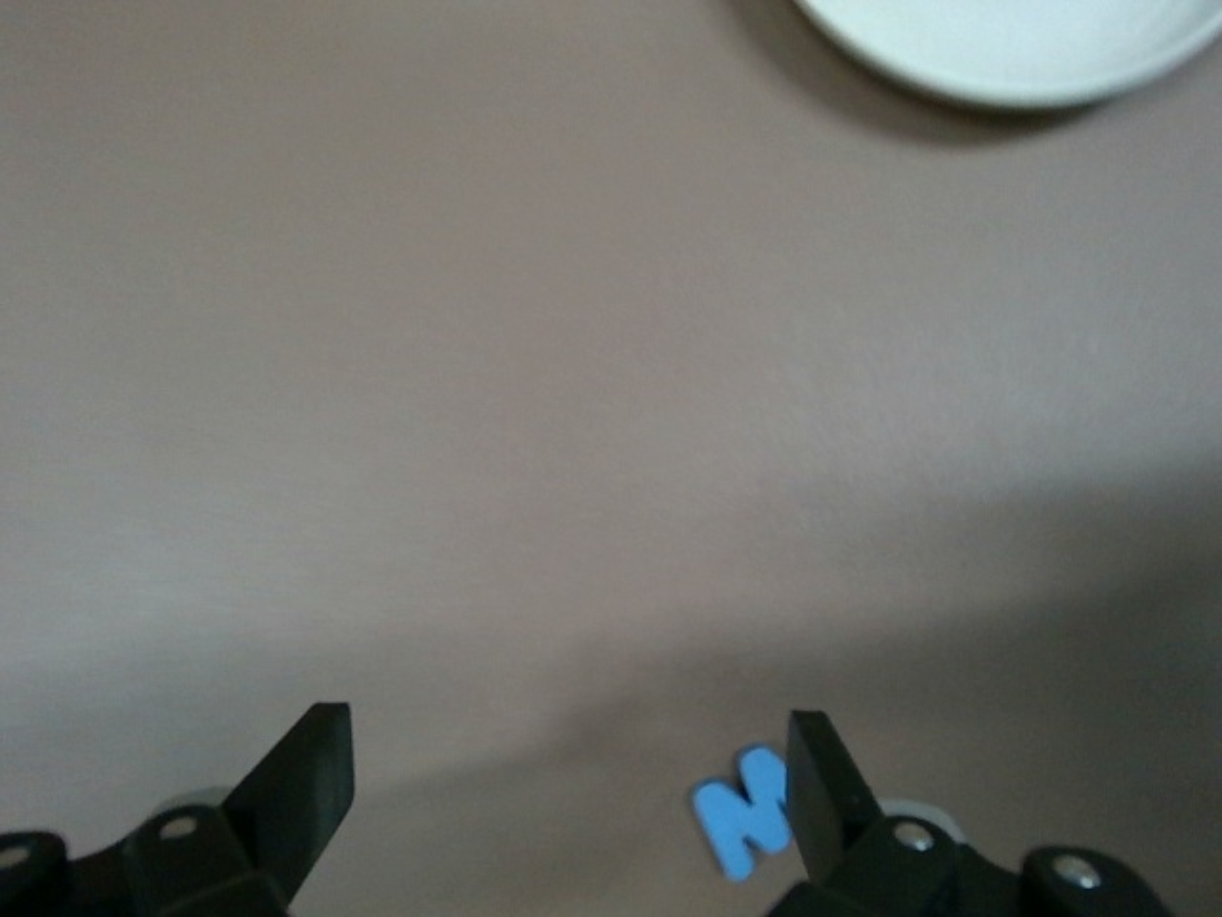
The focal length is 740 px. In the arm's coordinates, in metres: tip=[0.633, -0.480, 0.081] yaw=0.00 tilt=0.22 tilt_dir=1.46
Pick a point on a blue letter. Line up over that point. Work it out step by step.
Blue letter: pixel (736, 822)
Spot straight below the gripper: (581, 682)
Gap right in the picture ~ 0.051 m
Gap up in the picture ~ -0.045 m
Picture right, in the arm's axes = (cos(yaw), sin(yaw)) = (cos(0.00), sin(0.00)) = (1.000, 0.000)
Picture up, in the arm's axes = (-sin(yaw), cos(yaw)) = (0.000, 1.000)
Move = gap right * picture right + gap up * picture up = 0.051 * (1.000, 0.000) + (-0.045) * (0.000, 1.000) = (0.051, -0.045) m
Target = tip + move = (0.633, -0.480) + (0.051, -0.045) = (0.684, -0.525) m
Distance to move = sqrt(0.051**2 + (-0.045)**2) = 0.068 m
Already lined up (within 0.02 m)? 0.068 >= 0.02, so no
